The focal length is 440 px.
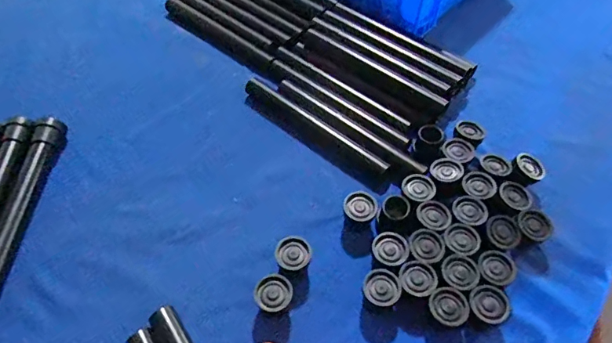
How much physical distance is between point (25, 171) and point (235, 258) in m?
0.264

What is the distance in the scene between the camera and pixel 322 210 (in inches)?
19.51

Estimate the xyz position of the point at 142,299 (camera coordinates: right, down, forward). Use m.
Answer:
(-0.162, 0.127, 0.440)

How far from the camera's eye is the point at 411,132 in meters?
0.533

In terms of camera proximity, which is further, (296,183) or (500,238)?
(296,183)

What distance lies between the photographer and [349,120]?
1.805 feet

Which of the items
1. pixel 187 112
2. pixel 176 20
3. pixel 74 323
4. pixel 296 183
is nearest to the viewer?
pixel 74 323

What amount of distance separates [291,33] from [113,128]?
0.275 metres

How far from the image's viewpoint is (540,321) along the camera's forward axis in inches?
16.67

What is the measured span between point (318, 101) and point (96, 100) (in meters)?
0.294

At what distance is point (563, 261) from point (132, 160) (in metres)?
0.496

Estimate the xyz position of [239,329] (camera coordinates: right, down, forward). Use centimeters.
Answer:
(-6.3, 15.1, 42.4)

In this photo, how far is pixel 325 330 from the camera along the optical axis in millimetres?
427

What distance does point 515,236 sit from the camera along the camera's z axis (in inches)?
17.45

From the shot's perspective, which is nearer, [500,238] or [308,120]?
[500,238]

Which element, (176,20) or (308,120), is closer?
(308,120)

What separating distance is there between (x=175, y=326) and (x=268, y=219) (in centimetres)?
14.7

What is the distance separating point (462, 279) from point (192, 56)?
0.470m

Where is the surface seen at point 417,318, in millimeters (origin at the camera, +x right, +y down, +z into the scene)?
(109, 143, 432)

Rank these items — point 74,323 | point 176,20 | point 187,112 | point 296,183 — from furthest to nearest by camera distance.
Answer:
point 176,20
point 187,112
point 296,183
point 74,323

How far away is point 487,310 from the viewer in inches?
15.83

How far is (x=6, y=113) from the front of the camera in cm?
57.8

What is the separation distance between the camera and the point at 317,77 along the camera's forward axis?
1.954 feet
